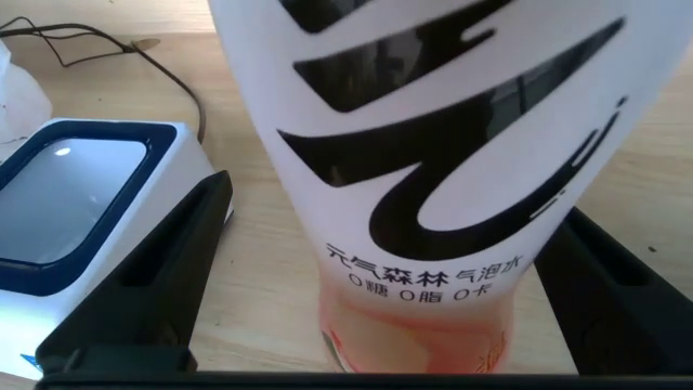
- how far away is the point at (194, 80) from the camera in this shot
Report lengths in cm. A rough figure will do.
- 31cm
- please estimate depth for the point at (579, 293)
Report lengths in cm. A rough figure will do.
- 8cm
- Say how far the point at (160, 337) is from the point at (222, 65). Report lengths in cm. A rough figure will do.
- 30cm
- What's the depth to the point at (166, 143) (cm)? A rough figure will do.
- 16cm
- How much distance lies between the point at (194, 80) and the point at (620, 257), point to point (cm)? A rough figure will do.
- 32cm
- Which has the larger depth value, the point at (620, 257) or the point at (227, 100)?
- the point at (227, 100)
